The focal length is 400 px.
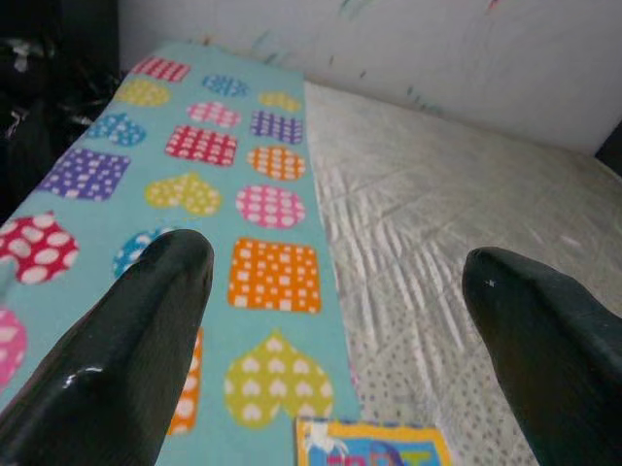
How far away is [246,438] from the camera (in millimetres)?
403

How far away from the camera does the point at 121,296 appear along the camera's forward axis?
0.069 meters

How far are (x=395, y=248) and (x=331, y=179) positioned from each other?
0.731 ft

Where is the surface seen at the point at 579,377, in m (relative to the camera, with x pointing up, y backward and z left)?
(-0.022, -0.061, -0.041)

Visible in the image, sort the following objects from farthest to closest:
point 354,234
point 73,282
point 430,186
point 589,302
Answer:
point 430,186
point 354,234
point 73,282
point 589,302

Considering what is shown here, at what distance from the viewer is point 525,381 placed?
75 millimetres

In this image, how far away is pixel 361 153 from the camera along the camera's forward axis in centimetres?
100.5

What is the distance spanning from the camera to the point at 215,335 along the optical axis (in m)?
0.486

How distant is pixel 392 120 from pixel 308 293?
33.56 inches

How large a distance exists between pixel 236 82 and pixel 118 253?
2.379ft

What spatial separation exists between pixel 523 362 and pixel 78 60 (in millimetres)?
1133

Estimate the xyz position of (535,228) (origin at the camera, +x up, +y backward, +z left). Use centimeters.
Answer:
(1.4, -96.2, -53.3)

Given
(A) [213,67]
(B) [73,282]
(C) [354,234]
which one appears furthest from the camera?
(A) [213,67]

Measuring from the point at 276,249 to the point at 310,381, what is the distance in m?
0.226

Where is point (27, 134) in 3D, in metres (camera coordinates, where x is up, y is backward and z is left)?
(0.202, -0.797, 0.580)

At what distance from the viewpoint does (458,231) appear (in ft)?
2.773

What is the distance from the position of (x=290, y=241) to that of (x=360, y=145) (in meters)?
0.480

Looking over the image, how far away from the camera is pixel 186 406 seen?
411 millimetres

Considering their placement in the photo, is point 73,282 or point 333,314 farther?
point 333,314

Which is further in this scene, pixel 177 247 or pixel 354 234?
pixel 354 234

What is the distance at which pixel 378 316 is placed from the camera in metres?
0.589

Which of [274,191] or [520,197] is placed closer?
[274,191]

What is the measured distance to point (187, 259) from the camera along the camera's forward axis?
8.4 cm
